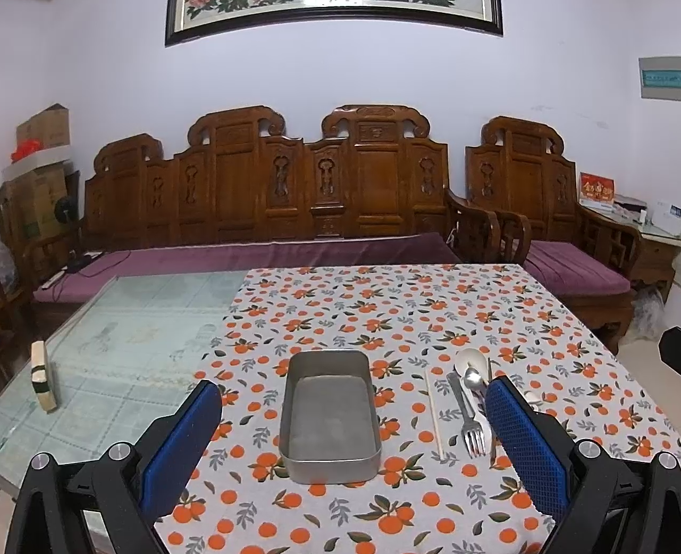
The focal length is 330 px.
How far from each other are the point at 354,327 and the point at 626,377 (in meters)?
0.589

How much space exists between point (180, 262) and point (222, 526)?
4.190ft

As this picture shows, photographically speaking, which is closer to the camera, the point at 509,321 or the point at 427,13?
the point at 509,321

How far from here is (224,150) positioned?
59.01 inches

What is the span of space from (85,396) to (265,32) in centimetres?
170.3

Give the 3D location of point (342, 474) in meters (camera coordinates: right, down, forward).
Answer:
(0.001, 0.231, 0.334)

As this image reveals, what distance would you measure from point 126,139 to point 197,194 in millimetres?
626

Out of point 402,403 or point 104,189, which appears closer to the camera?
point 402,403

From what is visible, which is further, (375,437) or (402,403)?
(402,403)

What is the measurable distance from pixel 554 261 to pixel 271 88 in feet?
5.110

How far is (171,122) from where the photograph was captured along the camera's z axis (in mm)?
1476

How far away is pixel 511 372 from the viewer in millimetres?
506

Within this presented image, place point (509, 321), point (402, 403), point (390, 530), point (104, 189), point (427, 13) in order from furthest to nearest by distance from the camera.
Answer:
1. point (104, 189)
2. point (427, 13)
3. point (509, 321)
4. point (402, 403)
5. point (390, 530)

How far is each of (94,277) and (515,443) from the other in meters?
1.691

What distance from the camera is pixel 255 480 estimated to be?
346mm

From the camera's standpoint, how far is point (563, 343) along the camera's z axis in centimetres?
56.4

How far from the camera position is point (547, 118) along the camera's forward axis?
1.404 meters

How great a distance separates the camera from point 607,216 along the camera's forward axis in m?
1.266

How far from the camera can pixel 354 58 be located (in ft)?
4.457

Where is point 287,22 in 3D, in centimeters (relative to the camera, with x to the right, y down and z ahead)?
(-28.4, -129.9, 127.7)

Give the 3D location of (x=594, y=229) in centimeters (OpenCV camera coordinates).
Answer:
(132.2, -26.3, 131.8)

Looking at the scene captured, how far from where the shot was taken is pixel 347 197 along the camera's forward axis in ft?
5.045

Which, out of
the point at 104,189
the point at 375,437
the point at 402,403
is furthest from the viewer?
the point at 104,189
